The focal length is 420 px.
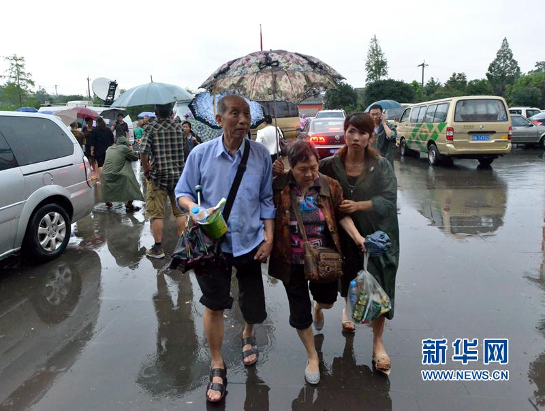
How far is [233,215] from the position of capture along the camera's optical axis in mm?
2570

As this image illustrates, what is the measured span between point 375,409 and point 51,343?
2488 mm

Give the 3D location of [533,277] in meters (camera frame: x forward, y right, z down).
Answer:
(4.30, 2.67, 0.73)

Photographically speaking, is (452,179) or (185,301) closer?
(185,301)

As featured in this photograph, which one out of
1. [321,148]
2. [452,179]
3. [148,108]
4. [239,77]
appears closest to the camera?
[239,77]

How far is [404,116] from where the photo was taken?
1539cm

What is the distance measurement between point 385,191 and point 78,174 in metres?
4.45

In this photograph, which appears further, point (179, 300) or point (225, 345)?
point (179, 300)

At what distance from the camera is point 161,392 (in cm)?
271

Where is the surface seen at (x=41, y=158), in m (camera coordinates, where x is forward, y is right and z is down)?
(5.07, -2.78, -0.57)

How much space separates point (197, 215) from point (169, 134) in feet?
9.10

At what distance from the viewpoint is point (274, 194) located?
108 inches

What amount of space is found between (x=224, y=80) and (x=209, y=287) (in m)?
1.55

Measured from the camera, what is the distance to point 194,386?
9.07ft

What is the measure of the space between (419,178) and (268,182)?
8.81 metres

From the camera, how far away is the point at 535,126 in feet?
53.4

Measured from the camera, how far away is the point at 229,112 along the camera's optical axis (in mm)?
2529

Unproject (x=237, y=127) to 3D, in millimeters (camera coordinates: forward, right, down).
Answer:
(2549, -212, -474)

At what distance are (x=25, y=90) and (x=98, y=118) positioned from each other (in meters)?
30.5

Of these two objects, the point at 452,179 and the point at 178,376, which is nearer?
the point at 178,376

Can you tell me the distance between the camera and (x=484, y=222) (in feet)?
20.9

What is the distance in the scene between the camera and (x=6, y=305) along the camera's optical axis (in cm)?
400

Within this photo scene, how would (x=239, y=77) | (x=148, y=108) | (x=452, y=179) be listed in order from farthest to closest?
(x=148, y=108), (x=452, y=179), (x=239, y=77)
